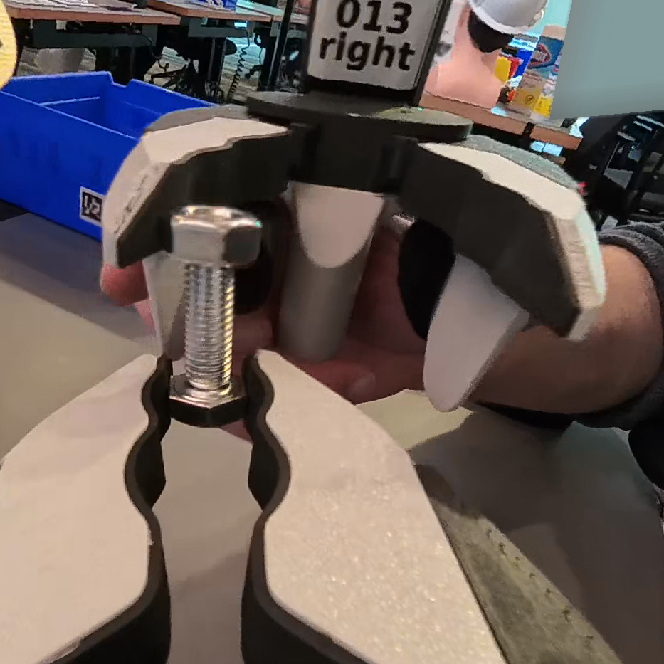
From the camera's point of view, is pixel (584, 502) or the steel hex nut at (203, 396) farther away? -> The farther one is pixel (584, 502).
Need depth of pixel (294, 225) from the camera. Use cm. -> About 20.0 cm from the camera.
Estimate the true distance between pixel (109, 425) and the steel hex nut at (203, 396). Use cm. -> Roughly 2.4 cm in a straight line.
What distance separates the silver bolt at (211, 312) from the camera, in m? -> Roughly 0.111 m from the viewpoint.
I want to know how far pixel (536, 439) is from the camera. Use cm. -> I'd estimate 45.2 cm.
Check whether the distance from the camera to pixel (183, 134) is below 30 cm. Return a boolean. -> true
